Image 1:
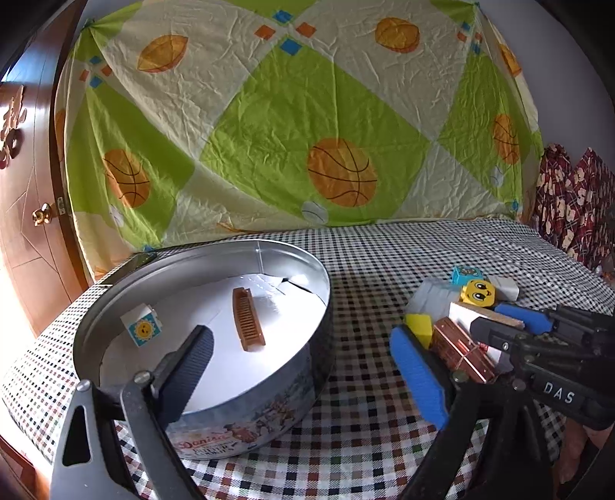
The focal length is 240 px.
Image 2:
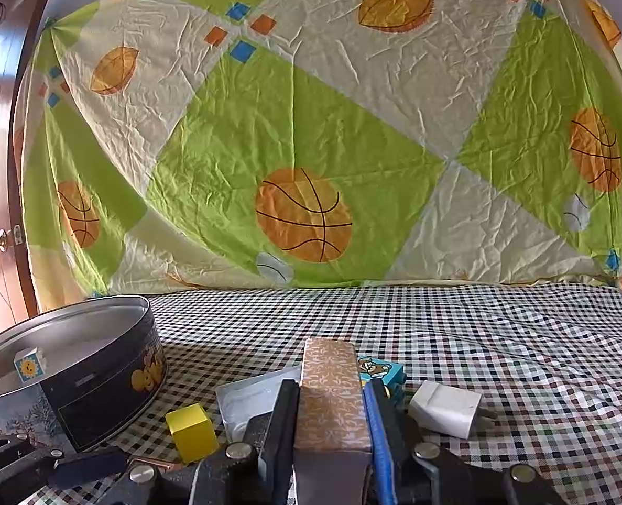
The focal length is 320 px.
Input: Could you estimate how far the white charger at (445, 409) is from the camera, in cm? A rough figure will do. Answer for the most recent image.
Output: The camera is 18 cm from the white charger at (445, 409).
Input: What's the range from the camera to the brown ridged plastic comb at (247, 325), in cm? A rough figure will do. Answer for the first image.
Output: That's 22 cm.
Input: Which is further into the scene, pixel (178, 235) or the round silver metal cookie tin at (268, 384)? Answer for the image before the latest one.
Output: Pixel (178, 235) lies farther out.
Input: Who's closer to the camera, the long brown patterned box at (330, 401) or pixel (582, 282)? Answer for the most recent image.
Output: The closer one is the long brown patterned box at (330, 401).
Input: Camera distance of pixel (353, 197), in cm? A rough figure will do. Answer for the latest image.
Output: Maybe 50 cm.
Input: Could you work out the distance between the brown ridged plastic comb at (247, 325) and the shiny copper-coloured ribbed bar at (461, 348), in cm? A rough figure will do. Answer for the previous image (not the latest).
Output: Just about 19 cm.
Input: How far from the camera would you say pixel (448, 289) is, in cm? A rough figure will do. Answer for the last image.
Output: Approximately 49 cm.
